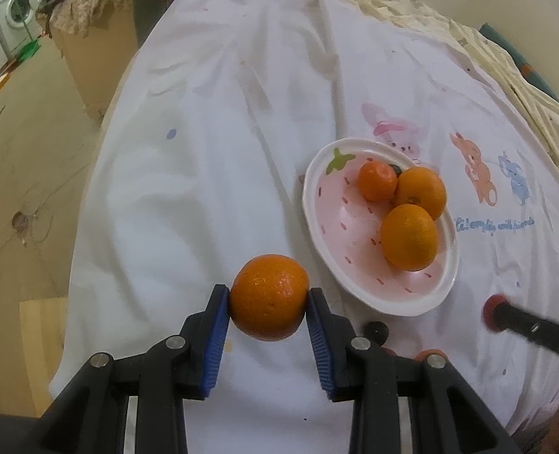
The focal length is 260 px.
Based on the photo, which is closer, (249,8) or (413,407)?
(413,407)

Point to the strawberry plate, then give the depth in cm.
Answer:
(318, 169), 24.6 cm

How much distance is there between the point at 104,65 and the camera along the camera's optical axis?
1.655ft

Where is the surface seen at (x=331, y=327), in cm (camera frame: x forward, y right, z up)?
(8.8, 1.9, -3.6)

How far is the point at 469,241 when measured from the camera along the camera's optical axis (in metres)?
0.27

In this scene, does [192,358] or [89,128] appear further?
[89,128]

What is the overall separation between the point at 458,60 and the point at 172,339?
93.6 cm

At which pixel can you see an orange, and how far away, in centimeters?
(268, 297), 10.5 centimeters

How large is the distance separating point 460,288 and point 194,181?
0.976 ft

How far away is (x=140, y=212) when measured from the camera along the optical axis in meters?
0.18

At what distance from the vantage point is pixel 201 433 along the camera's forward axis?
130 mm

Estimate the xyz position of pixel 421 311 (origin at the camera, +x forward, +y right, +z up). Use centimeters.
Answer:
(20.1, 12.9, -7.6)

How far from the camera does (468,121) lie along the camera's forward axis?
1.275 feet

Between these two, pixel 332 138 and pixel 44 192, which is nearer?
pixel 332 138

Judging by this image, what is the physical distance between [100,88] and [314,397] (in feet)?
3.00

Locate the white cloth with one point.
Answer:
[190, 194]

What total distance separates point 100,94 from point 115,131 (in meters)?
0.64

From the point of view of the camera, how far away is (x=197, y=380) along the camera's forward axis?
0.209 feet

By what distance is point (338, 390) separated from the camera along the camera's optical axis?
0.06 meters

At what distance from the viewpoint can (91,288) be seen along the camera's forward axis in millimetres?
172
